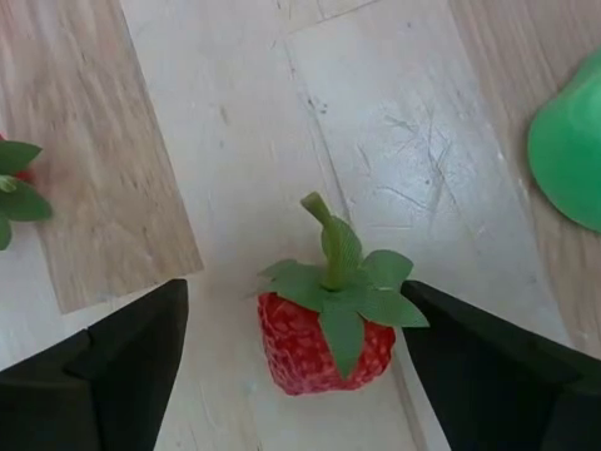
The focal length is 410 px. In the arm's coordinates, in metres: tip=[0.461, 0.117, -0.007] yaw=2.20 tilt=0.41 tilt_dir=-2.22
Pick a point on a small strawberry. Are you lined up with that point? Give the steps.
Small strawberry: pixel (328, 327)
Going straight down, the gripper lands at: (297, 295)
Gap right in the picture ≈ 0.007 m
Gap up in the picture ≈ -0.002 m
Picture right, in the arm's axes = (cos(yaw), sin(yaw)) = (cos(2.20), sin(2.20)) = (-0.589, 0.808)
Picture up, in the arm's axes = (-sin(yaw), cos(yaw)) = (-0.808, -0.589)
Move = gap right × picture right + gap up × picture up = 0.007 × (-0.589, 0.808) + (-0.002) × (-0.808, -0.589) = (-0.003, 0.007) m
New position = tip + move = (0.461, 0.117) + (-0.003, 0.007) = (0.458, 0.124) m
Length of the move = √((-0.003)² + 0.007²) = 0.008 m
Lined up (within 0.02 m)? 0.008 < 0.02, so yes
